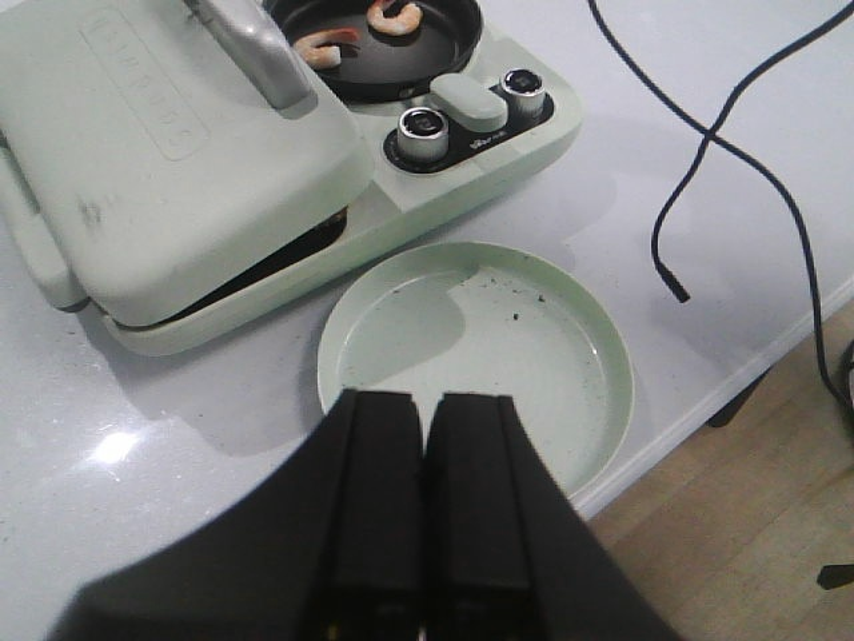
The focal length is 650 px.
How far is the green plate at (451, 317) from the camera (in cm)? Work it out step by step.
Physical size ≈ 18.4 cm
Edge pixels: (339, 301), (632, 403)
Size in pixels = √((632 − 339)² + (403 − 301)²) = 310 px
Depth = focal length × physical size / size in pixels = 650 × 18.4 / 310 = 38.6 cm
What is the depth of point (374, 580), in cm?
7.1
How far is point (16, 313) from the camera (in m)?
0.412
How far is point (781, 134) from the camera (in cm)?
54.7
